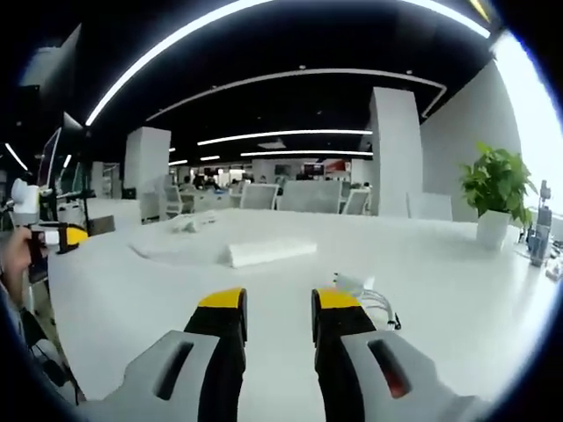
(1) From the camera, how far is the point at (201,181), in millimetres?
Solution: About 4420 millimetres.
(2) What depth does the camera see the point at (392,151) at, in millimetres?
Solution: About 2203 millimetres.
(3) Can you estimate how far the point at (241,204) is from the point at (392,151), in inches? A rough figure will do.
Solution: About 85 inches.
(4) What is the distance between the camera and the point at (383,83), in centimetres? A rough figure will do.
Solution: About 207 centimetres.
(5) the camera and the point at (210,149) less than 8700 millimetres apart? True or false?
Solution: True.
